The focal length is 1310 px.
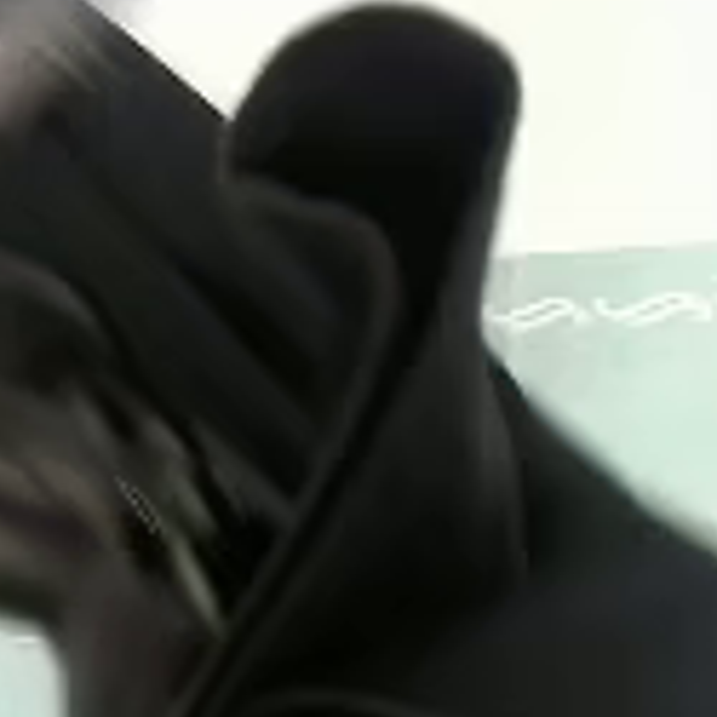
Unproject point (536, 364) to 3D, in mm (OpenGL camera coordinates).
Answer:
(54, -2, -423)

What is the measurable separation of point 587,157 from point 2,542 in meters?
0.24

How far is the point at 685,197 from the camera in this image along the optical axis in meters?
0.42

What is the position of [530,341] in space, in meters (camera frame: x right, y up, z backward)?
(0.053, 0.005, -0.426)

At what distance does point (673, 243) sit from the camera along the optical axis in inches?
16.32

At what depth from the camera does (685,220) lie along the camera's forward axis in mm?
415

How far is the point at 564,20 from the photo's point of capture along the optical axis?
0.44 m

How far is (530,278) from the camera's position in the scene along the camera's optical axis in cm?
42.9

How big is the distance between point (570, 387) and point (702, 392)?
0.04 m

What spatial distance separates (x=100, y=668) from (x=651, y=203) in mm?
239

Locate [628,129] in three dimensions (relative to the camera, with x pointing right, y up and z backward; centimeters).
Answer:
(8.0, 6.8, -42.6)

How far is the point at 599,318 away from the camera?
41.9cm

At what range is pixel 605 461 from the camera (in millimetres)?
408

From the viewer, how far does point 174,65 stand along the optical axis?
1.601 ft

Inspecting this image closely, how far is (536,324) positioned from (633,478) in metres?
0.06

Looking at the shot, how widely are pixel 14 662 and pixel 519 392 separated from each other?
214mm

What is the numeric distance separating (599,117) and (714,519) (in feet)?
0.42

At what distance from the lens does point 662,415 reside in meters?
0.41
